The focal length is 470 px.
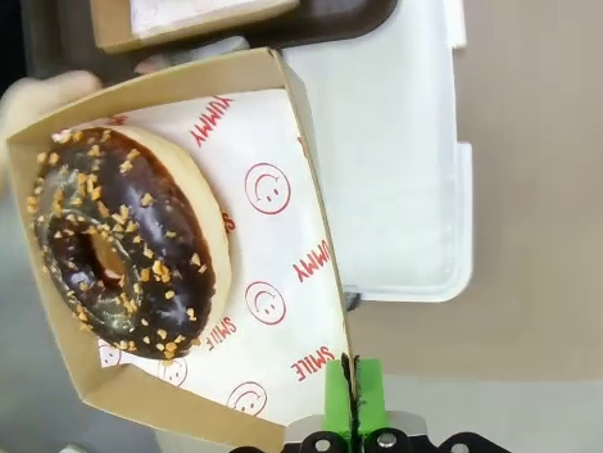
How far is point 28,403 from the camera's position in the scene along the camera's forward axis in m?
2.510

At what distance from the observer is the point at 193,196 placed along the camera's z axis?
0.473ft

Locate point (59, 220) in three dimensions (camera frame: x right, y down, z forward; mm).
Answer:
(-87, -3, 153)

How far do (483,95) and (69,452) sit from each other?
3.017 m

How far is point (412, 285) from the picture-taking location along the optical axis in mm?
527

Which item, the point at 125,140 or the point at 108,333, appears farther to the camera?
the point at 108,333

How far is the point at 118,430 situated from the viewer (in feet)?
7.381

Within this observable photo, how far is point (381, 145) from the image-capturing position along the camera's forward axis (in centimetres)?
49.8

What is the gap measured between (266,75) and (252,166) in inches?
1.19

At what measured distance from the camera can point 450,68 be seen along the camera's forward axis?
0.441 m

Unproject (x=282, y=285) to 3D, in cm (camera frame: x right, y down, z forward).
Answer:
(-0.6, 2.0, 15.6)

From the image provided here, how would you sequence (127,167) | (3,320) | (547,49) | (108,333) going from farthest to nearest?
1. (3,320)
2. (547,49)
3. (108,333)
4. (127,167)

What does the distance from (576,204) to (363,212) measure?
0.246 meters

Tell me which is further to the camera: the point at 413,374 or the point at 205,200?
the point at 413,374

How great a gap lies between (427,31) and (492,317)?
1.117ft

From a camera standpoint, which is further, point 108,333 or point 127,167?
point 108,333

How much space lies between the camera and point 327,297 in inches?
5.95

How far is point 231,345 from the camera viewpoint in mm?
175

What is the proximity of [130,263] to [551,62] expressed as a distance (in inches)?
18.16

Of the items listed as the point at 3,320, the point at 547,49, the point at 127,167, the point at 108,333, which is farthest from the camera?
the point at 3,320

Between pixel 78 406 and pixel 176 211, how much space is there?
105.83 inches

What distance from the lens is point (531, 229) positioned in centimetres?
48.2

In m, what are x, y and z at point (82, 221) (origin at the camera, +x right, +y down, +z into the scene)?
(-0.075, -0.002, 0.149)
